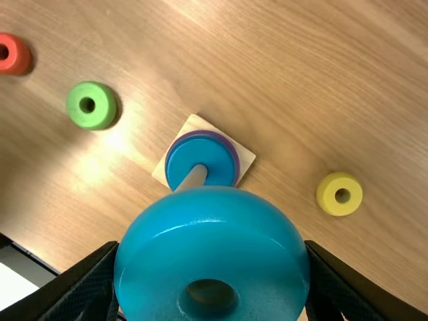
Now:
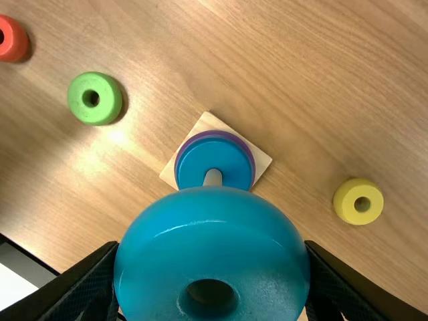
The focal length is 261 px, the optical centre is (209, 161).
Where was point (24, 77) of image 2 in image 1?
[26, 88]
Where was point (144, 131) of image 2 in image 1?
[136, 134]
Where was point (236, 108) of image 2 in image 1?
[221, 110]
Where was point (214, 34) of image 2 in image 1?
[198, 44]
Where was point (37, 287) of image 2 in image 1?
[37, 287]
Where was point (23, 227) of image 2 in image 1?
[24, 229]
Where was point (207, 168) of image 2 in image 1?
[193, 164]
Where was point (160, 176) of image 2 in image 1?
[153, 176]
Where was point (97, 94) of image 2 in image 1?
[93, 101]
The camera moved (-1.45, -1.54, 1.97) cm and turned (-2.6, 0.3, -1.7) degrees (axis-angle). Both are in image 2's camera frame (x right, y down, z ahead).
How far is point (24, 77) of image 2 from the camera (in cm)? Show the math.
Same point in image 1: (26, 88)
Lens distortion: small
With the camera's turn undone = (26, 88) rotated by (2.6, -0.3, 1.7) degrees = (24, 69)
Shift in y = 69 - 77 = -8 px, too small to triangulate
Depth by eye ~ 27.2 cm
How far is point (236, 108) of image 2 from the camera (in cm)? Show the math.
Same point in image 1: (221, 110)
Lens distortion: small
With the camera's turn undone = (221, 110) rotated by (2.6, -0.3, 1.7) degrees = (221, 98)
Shift in x = 221 - 236 = -15 px
Pixels from centre = 221 - 209 = 12 px
Depth = (focal length * move right - pixels from centre * move ahead) / shift = (261 * (-1.45) - 12 * 1.97) / (-15) = (-378.45 - 23.64) / (-15) = -402.09 / (-15) = 26.8 cm
